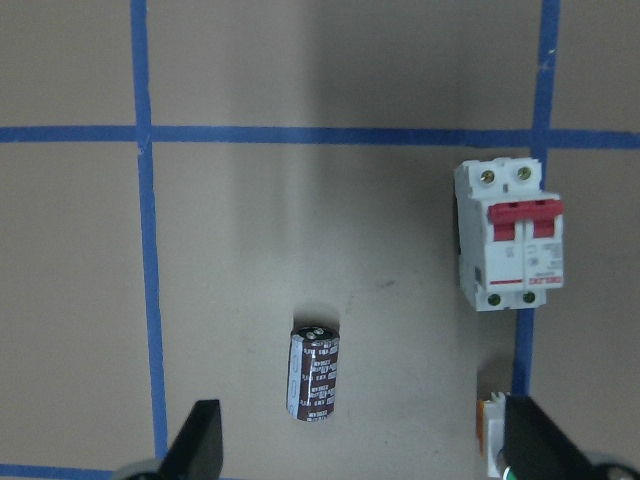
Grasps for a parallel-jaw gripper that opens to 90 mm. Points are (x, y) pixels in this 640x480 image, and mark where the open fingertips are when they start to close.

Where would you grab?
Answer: [[436, 241], [574, 238]]

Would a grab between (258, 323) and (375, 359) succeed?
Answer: Yes

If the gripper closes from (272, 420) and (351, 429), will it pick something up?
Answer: No

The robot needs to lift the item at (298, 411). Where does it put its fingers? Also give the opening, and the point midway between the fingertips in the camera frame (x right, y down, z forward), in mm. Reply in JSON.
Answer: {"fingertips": [[273, 368], [353, 374]], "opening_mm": 52, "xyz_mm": [-7, 85, 298]}

